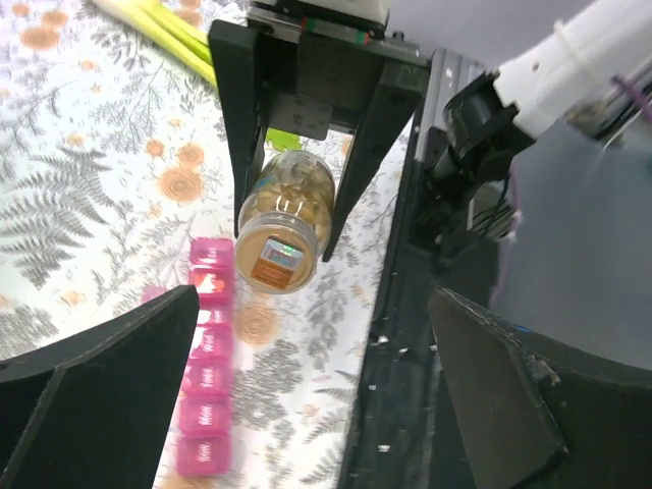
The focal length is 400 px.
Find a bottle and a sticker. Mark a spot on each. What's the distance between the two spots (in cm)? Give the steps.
Bottle: at (286, 213), depth ≈ 19.7 cm
Sticker: at (277, 264), depth ≈ 18.6 cm
Offset across the image ≈ 2.5 cm
Depth offset = 19.7 − 18.6 = 1.1 cm
Distance = √(offset across the image² + depth offset²) = √(2.5² + 1.1²) = 2.7 cm
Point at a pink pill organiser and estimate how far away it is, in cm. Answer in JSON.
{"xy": [205, 408], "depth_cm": 31.2}
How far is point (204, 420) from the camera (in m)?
0.308
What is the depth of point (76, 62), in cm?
46.8
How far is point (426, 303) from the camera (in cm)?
43.3
